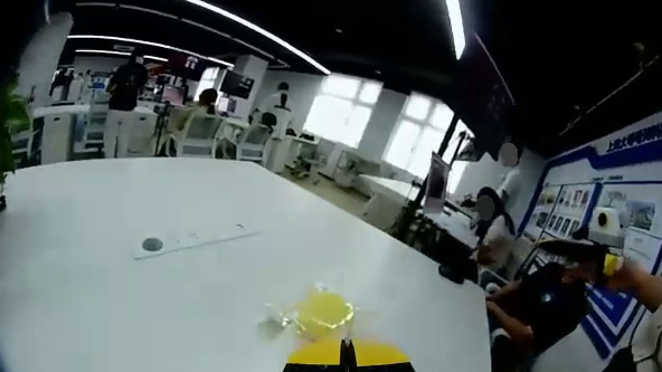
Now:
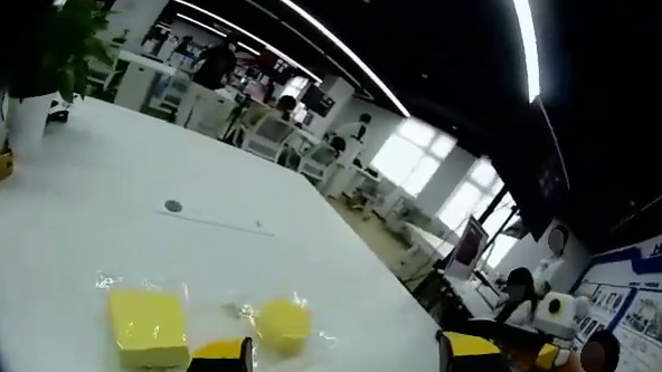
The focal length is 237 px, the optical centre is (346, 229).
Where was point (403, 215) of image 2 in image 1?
[349, 168]
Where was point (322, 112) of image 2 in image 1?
[244, 94]
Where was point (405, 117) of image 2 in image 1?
[326, 75]
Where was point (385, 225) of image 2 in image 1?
[335, 183]
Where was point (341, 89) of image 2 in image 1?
[255, 66]
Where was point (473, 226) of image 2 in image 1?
[436, 161]
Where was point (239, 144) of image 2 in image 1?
[174, 154]
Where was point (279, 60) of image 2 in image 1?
[188, 58]
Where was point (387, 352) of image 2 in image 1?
[412, 302]
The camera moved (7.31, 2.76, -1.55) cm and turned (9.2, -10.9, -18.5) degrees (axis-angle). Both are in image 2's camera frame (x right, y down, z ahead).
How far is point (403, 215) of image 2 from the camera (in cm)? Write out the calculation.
In image 1: (349, 168)
Lens distortion: small
Without the rotation = (349, 168) rotated by (-9.2, 10.9, 18.5) degrees = (407, 217)
Parallax in x = 407 - 403 = 4 px, too small to triangulate
Estimated depth ≈ 506.7 cm
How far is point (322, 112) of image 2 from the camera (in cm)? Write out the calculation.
In image 1: (244, 94)
Lens distortion: too large to triangulate
Estimated depth ≈ 349.3 cm
